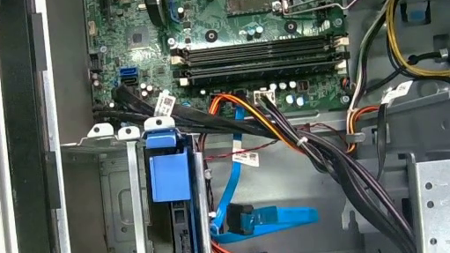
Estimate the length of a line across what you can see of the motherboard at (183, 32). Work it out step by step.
Real size ≈ 24.3 cm
Opposite edges: (87, 32), (345, 32)
Size in the image = 345 - 87 = 258 px
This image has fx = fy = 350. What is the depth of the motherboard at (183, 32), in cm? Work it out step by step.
Depth = focal length * real size / size in the image = 350 * 24.3 / 258 = 33.0 cm
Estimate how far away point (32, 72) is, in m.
0.18
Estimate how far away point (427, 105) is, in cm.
21.9
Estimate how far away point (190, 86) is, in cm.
33.2
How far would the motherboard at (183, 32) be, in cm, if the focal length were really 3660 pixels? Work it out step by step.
Depth = focal length * real size / size in the image = 3660 * 24.3 / 258 = 344.7 cm
